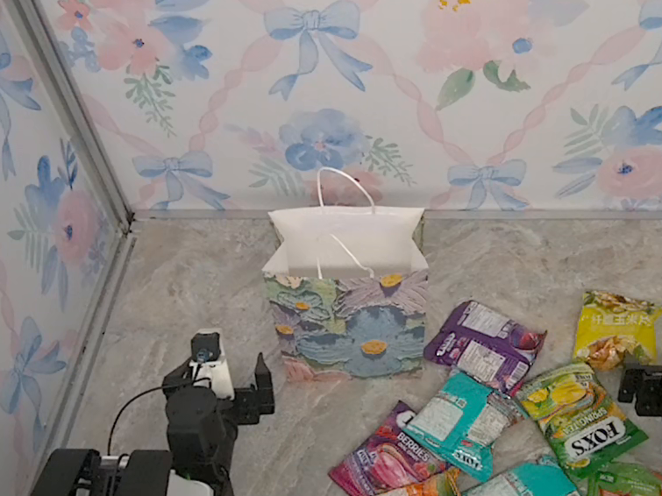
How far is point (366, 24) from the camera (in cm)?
98.4
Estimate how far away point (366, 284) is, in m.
0.80
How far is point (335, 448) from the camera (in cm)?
94.0
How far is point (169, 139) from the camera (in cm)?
113.8
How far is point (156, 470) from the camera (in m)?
0.52
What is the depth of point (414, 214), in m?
0.87
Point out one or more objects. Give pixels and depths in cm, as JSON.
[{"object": "magenta Fox's candy packet", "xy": [390, 457], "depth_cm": 89.6}]
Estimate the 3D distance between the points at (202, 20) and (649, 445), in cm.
90.5
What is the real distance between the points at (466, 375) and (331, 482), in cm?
25.2
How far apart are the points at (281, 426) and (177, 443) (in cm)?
27.3
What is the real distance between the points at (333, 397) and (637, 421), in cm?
45.3
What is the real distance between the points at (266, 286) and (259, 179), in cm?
44.4
